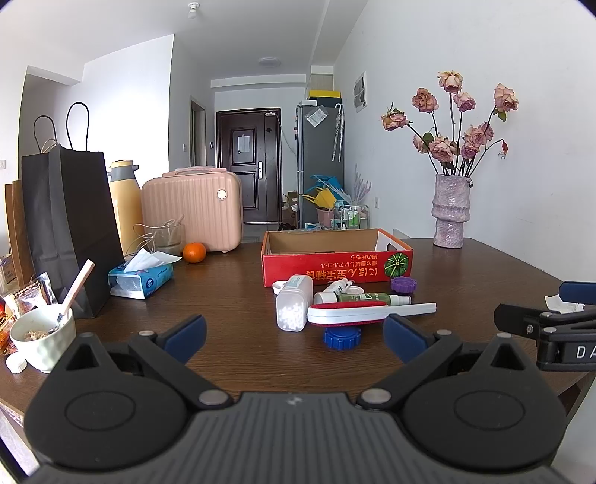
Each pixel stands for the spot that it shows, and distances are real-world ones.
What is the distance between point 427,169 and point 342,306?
1.250 meters

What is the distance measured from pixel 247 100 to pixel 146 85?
7.893ft

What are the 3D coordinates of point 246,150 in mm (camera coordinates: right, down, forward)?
(-898, -1763, 4804)

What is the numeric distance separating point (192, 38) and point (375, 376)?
367.2cm

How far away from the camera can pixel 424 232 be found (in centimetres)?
142.4

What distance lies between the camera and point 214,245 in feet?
2.605

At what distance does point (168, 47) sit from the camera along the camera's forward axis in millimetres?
2298

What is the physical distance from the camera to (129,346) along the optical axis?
78 mm

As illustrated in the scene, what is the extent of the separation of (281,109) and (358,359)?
5.029 m

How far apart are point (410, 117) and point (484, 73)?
736mm

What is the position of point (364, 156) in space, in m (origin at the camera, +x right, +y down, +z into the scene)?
(0.636, -0.848, 2.447)

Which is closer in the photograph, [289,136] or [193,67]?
[193,67]

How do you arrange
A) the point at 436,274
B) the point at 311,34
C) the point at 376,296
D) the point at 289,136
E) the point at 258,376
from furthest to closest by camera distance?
the point at 289,136
the point at 311,34
the point at 436,274
the point at 376,296
the point at 258,376

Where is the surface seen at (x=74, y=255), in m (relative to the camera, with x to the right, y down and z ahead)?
(-0.392, 0.013, 0.378)

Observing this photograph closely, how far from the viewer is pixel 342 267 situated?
1.869ft

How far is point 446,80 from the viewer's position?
0.593m

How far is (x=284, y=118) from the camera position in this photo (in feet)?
15.261

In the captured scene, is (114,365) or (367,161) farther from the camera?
(367,161)

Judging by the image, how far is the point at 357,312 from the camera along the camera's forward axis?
0.378 meters

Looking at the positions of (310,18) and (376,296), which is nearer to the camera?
(376,296)

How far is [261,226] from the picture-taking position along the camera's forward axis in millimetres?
4838

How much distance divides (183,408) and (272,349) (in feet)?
1.107

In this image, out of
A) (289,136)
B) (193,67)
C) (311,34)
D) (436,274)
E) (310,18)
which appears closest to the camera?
(436,274)
